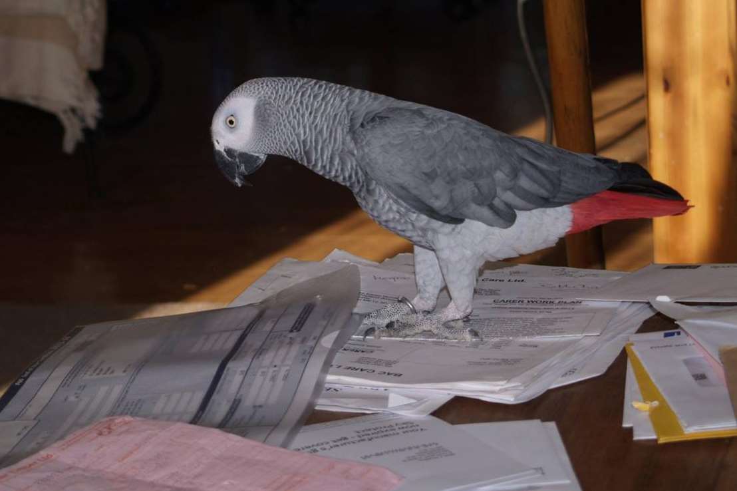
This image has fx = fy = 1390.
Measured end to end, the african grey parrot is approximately 12.5 inches.
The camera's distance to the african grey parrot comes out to 35.9 inches.
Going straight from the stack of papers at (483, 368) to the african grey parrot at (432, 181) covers 5.8 inches.
